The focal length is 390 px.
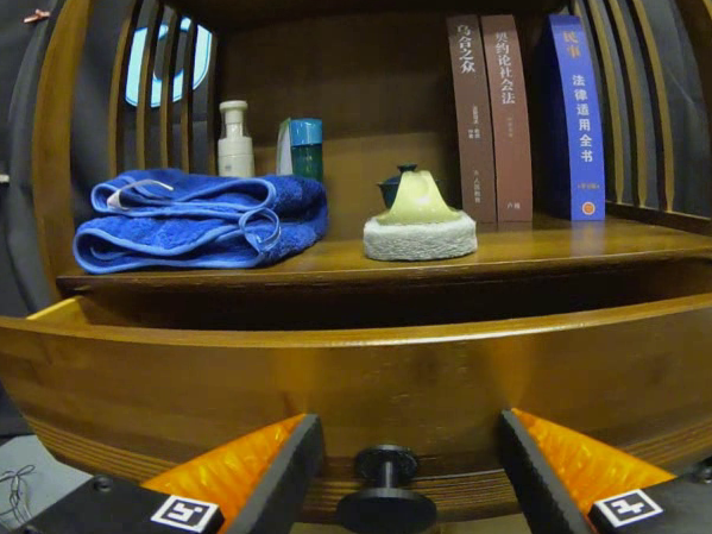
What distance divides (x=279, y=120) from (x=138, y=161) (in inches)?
9.49

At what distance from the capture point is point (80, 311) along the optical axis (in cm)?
25.2

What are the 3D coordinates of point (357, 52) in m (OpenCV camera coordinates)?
(-0.009, -0.360, 0.493)

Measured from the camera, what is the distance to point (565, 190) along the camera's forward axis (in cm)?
35.8

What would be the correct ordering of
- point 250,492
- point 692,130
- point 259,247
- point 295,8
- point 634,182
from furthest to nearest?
point 692,130
point 295,8
point 634,182
point 259,247
point 250,492

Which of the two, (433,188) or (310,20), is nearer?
(433,188)

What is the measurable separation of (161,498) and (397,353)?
97 millimetres

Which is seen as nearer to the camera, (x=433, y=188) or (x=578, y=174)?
(x=433, y=188)

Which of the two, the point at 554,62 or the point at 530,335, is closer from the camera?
the point at 530,335

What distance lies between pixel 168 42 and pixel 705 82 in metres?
0.565

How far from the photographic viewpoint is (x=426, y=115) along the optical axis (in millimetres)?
505

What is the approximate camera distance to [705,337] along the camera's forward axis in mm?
121

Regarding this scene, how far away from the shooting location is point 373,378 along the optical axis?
13.9 centimetres

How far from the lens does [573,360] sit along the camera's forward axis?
0.130 m

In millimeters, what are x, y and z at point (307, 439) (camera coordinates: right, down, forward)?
(-19, 70, 126)

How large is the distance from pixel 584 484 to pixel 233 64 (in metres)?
0.669

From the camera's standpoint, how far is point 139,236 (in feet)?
0.798

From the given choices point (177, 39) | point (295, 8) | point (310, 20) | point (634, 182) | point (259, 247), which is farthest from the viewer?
point (310, 20)

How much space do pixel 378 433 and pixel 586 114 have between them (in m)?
0.379

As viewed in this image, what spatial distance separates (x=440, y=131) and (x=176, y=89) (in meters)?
0.373

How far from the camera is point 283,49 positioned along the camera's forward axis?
1.649 feet

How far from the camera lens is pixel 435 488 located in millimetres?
147

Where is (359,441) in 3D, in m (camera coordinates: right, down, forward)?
(-0.001, 0.083, 0.147)
